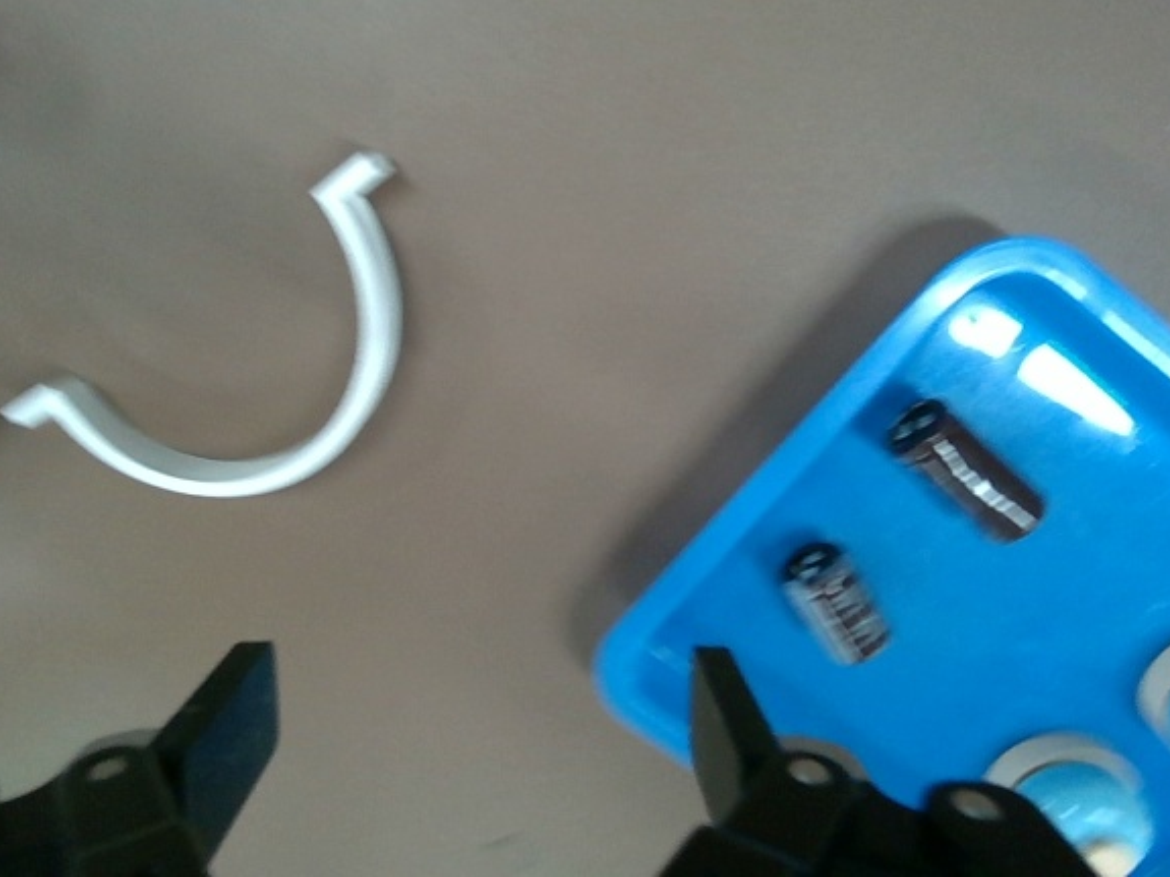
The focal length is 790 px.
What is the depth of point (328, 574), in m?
0.379
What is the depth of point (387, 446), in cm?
35.6
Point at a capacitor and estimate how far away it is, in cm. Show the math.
Position in the image: (924, 438)
Edges: (903, 414), (1027, 532)
Size in the image = sqrt((1027 - 903)^2 + (532 - 414)^2) = 171 px
Actual size ≈ 6.8 cm
Distance from the camera = focal length * actual size / size in the image = 790 * 6.8 / 171 = 31.4 cm
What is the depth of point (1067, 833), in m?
0.358
